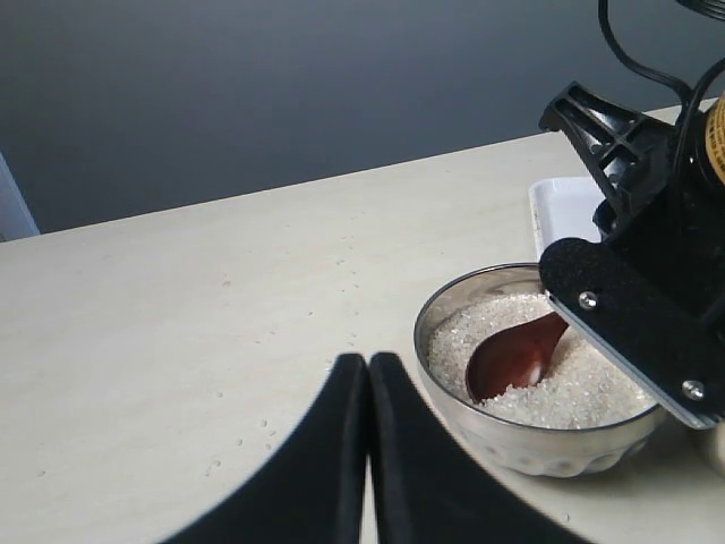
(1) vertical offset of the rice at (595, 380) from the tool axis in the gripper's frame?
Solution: down: 12.2 centimeters
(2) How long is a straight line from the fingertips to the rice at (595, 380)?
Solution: 26.5 centimeters
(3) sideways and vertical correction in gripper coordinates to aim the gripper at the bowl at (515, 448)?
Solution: right: 7.6 centimeters, down: 12.1 centimeters
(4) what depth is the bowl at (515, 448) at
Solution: 28.1 centimeters
